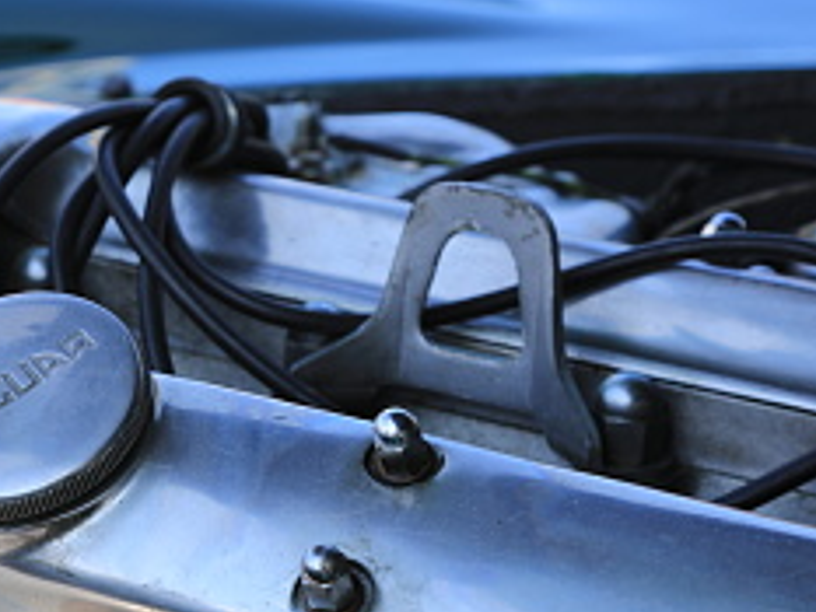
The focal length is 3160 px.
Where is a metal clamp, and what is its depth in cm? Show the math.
Position in the image: (460, 365)
Edges: (390, 274), (600, 435)
Apparent span = sqrt((600 - 390)^2 + (435 - 274)^2) = 265 px
Real span: about 7.1 cm
Distance from the camera = focal length * real span / apparent span = 3160 * 7.1 / 265 = 84.7 cm
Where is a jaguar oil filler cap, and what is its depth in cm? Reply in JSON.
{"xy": [15, 410], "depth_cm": 76.4}
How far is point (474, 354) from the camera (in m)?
0.850
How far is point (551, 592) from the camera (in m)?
0.722
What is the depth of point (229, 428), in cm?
76.8
